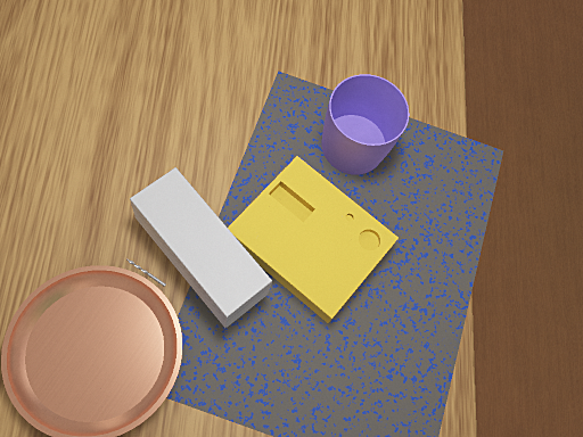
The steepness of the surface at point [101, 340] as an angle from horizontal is 0°.
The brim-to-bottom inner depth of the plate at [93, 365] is 1.3 cm.
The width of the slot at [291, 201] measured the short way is 2.0 cm.
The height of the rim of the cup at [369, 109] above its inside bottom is 7.4 cm.
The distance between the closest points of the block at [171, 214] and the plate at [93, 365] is 2.8 cm.
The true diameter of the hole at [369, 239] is 2.4 cm.
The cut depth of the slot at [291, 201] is 1.2 cm.
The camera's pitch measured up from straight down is 22°.
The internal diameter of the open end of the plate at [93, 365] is 15.6 cm.
